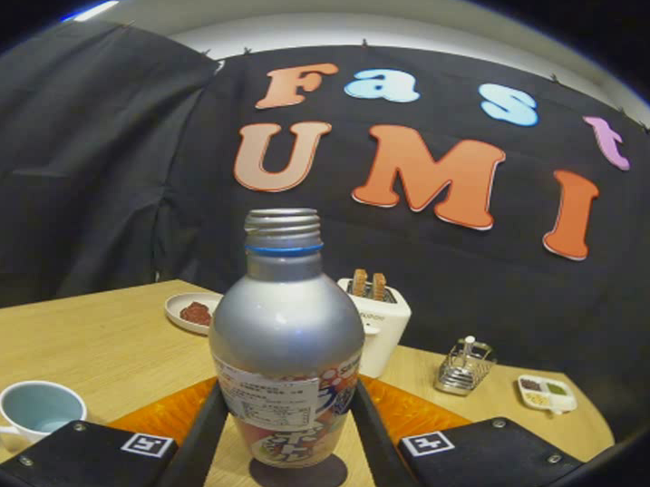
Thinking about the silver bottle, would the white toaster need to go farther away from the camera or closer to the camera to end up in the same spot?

closer

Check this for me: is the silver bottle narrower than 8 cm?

Yes.

